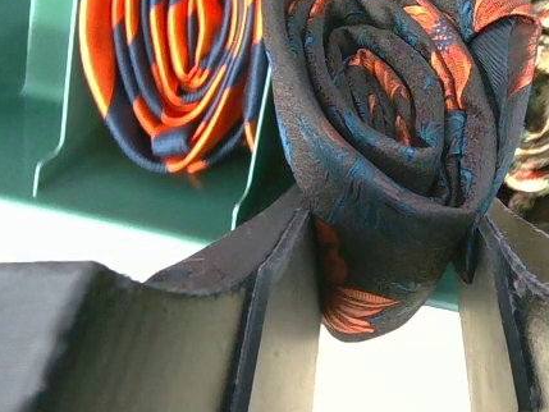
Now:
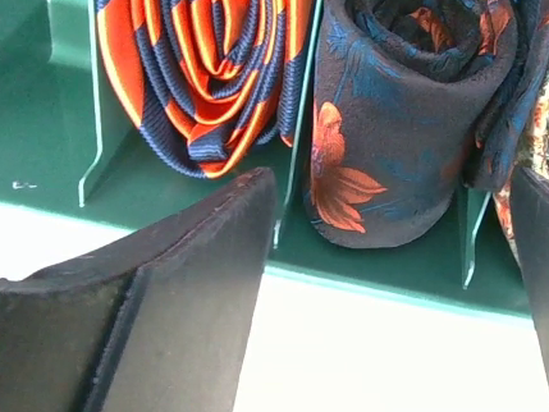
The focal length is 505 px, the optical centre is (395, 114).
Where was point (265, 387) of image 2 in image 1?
out of view
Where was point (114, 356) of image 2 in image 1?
on the gripper
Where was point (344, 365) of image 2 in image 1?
out of view
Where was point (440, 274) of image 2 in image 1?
out of view
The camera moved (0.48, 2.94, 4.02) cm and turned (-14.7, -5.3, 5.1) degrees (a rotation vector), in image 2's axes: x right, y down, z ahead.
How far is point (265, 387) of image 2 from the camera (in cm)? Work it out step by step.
Same point in image 1: out of view, so can't triangulate
Depth by eye ~ 31.2 cm
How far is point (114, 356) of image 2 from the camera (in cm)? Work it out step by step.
Same point in image 1: it moves with the camera, so can't triangulate
Depth by eye ~ 6.2 cm
